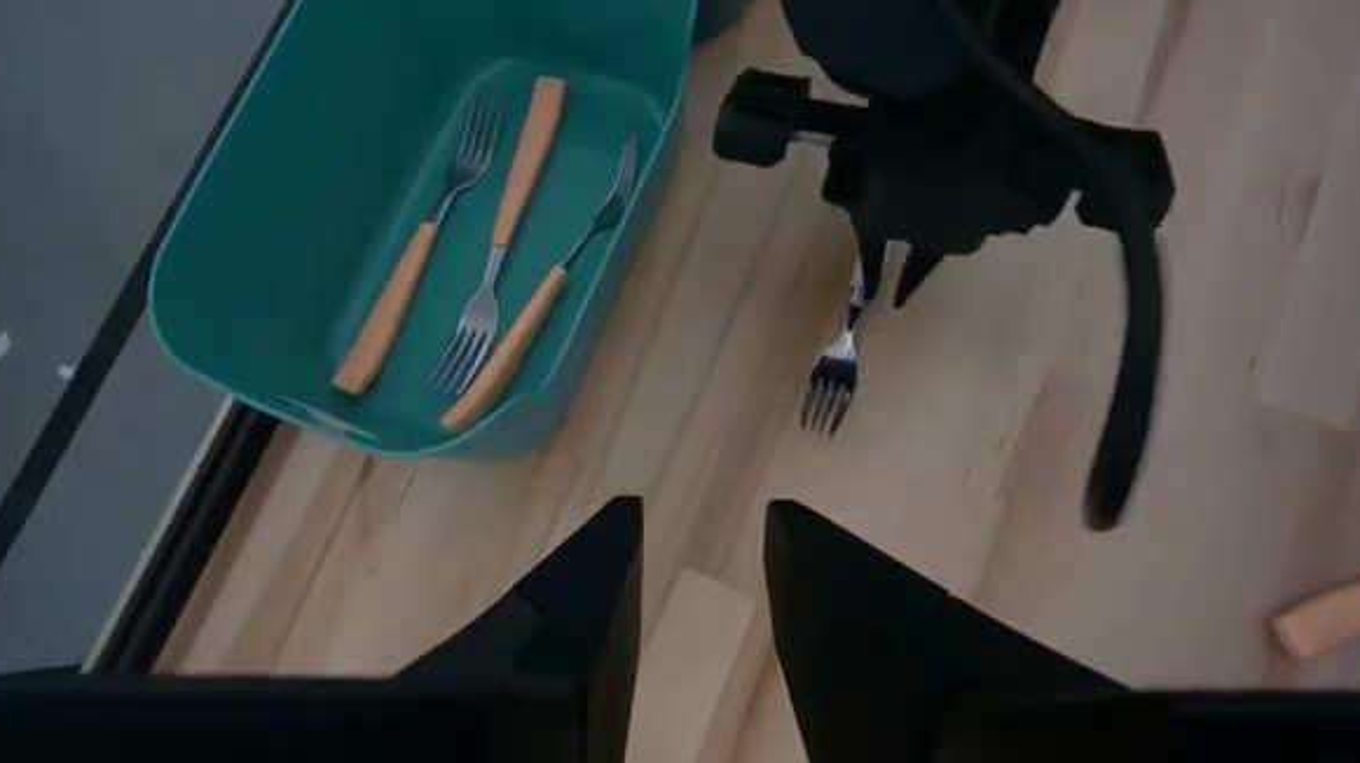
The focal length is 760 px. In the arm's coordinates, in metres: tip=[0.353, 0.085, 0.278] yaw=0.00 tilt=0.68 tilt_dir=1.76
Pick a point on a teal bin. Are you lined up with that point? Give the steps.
Teal bin: at (307, 202)
Going straight down, the gripper lands at: (761, 627)
Offset right in the picture: about -0.225 m
Offset up in the picture: about 0.215 m
Picture right, in the arm's axes = (cos(yaw), sin(yaw)) = (cos(0.00), sin(0.00)) = (1.000, 0.000)
Picture up, in the arm's axes = (-sin(yaw), cos(yaw)) = (0.000, 1.000)
Move = offset right * picture right + offset up * picture up = -0.225 * (1.000, 0.000) + 0.215 * (0.000, 1.000) = (-0.225, 0.215) m
New position = tip + move = (0.353, 0.085) + (-0.225, 0.215) = (0.128, 0.300) m
Distance to move = sqrt((-0.225)^2 + 0.215^2) = 0.311 m
Lined up (within 0.02 m)? 0.311 >= 0.02, so no
